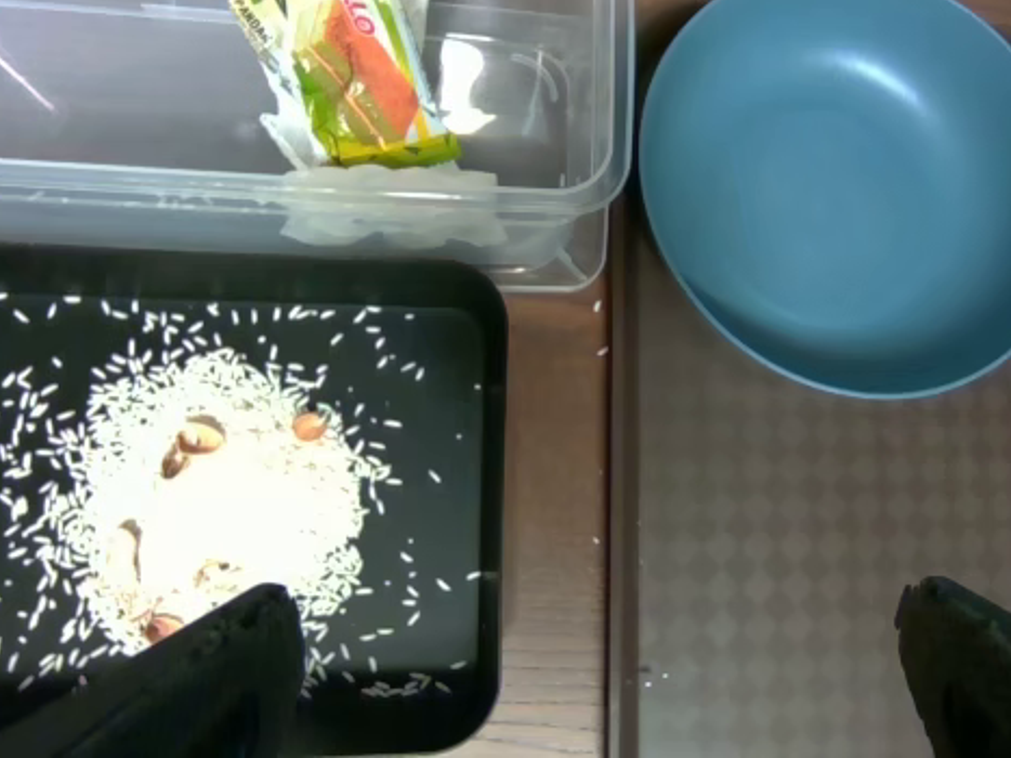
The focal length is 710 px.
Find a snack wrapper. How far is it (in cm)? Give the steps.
Pixel: (327, 33)
Edges: (276, 95), (413, 39)
Span in the image = sqrt((413 - 276)^2 + (95 - 39)^2) = 148 px
Actual span ≈ 5.6 cm
Distance = focal length * actual span / span in the image = 710 * 5.6 / 148 = 26.9 cm
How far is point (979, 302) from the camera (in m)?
0.328
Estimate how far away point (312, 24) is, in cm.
25.0
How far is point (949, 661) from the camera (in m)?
0.084
